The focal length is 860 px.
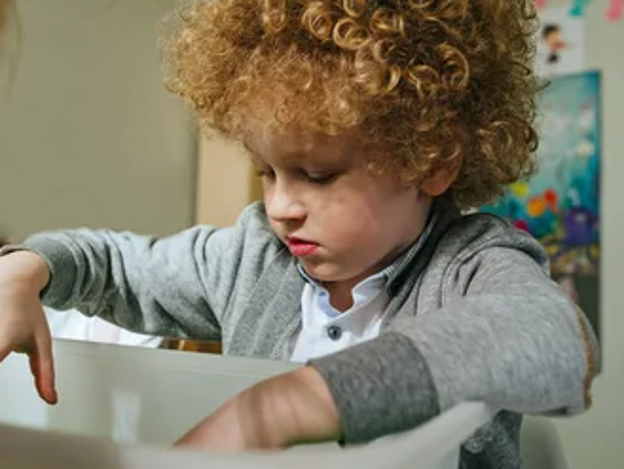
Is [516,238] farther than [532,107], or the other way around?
[532,107]

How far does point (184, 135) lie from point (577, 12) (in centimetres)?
87

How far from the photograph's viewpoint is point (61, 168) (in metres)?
1.19

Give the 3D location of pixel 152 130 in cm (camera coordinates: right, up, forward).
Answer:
(-27, 18, 145)

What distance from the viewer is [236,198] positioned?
62.4 inches

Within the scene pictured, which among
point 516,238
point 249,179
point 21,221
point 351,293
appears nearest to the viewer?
point 516,238

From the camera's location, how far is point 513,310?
48 cm

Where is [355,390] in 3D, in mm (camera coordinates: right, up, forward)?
(19, -69, 390)

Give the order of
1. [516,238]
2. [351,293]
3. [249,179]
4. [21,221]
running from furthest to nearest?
[249,179]
[21,221]
[351,293]
[516,238]

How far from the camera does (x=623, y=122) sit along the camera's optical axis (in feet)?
5.86

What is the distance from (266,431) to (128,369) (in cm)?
33

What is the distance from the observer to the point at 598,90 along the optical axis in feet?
5.96

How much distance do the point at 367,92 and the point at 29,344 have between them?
33 centimetres

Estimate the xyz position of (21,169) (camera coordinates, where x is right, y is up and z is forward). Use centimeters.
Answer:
(-35, 8, 101)

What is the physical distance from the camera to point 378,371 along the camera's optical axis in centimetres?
40

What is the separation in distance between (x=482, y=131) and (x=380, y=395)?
420 millimetres

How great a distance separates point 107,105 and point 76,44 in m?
0.21

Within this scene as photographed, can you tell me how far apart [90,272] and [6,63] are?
0.50 metres

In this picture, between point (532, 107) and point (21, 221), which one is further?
point (21, 221)

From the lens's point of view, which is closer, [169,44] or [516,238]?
[516,238]

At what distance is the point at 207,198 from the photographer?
1.64m

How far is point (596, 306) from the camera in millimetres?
1804

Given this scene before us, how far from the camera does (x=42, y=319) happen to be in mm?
646
